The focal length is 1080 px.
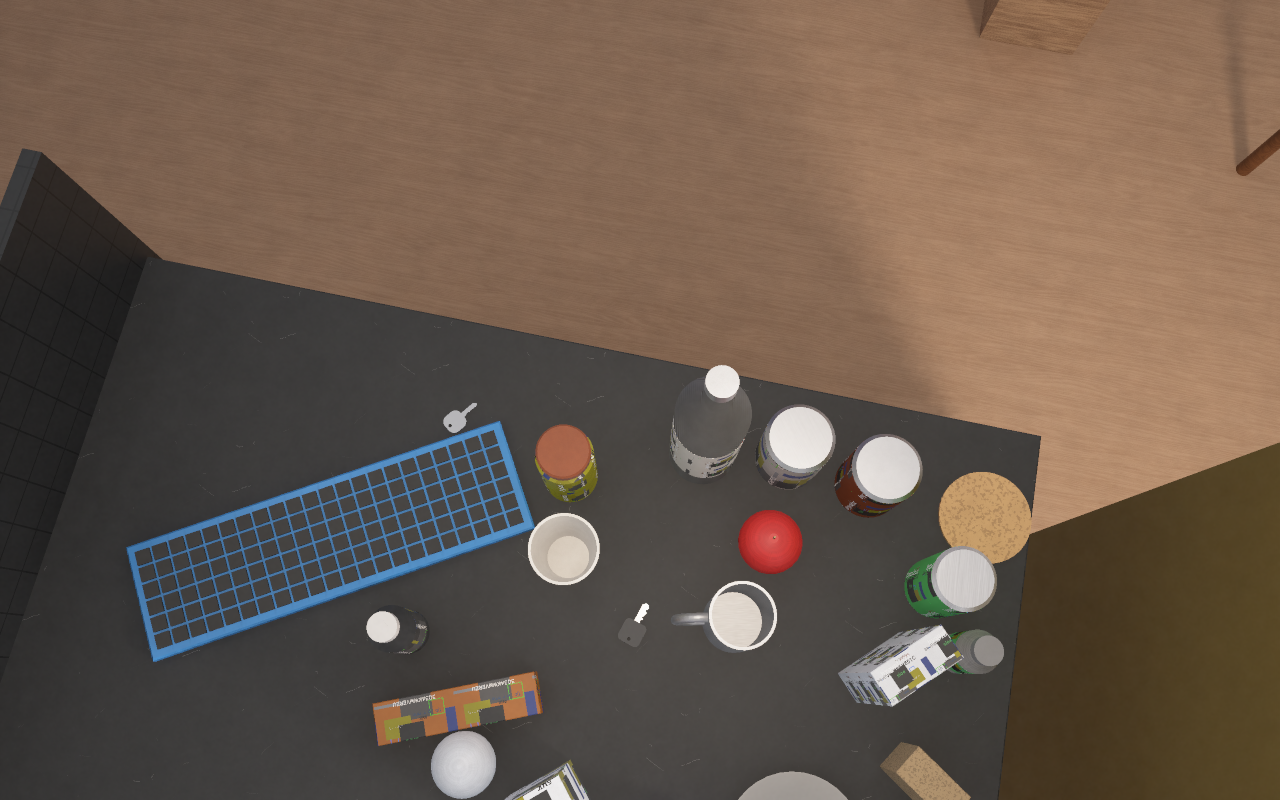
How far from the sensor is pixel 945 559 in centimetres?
108.7

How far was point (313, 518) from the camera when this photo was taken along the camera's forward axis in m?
1.200

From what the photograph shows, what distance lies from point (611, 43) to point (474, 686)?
1.509 m

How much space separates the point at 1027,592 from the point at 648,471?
88.0 centimetres

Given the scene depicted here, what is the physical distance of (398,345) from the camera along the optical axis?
49.94 inches

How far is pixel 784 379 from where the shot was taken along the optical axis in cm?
204.8

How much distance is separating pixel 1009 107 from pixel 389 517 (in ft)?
5.256

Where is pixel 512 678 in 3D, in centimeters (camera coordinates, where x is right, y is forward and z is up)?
(-13.4, 113.9, -29.4)

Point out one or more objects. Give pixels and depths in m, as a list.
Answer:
- coaster (985, 515): 1.217 m

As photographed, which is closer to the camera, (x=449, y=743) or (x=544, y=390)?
(x=449, y=743)

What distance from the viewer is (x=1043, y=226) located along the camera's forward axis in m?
2.128

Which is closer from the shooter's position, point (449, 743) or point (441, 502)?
point (449, 743)

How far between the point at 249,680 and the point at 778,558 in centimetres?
58.8

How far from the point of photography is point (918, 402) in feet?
6.686

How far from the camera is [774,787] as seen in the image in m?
1.135

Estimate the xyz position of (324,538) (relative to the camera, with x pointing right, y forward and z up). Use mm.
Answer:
(-350, 1198, -154)

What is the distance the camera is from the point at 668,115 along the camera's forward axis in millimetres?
2186

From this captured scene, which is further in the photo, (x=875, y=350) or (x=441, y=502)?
(x=875, y=350)
